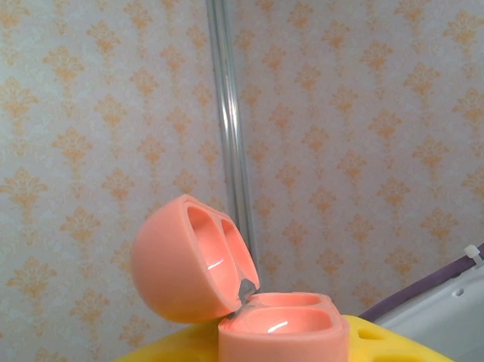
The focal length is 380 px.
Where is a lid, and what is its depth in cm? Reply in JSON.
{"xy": [194, 273], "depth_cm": 6.1}
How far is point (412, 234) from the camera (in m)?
0.653
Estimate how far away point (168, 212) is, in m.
0.065
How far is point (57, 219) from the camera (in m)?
0.538
